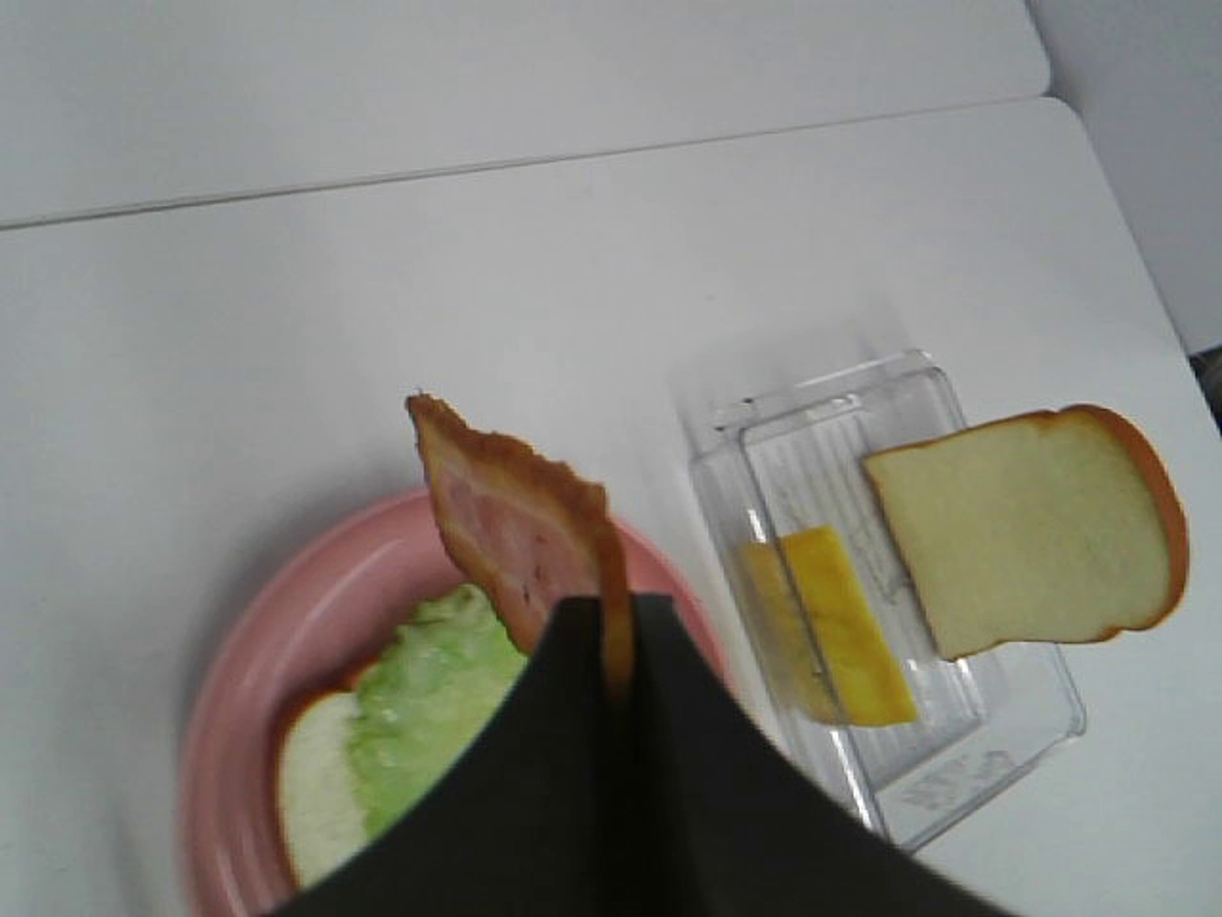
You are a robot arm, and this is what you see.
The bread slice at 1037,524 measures 12.9 centimeters across.
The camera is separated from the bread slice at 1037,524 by 41.3 centimeters.
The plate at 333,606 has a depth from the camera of 34.8 centimeters.
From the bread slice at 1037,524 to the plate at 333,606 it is 29.6 centimeters.
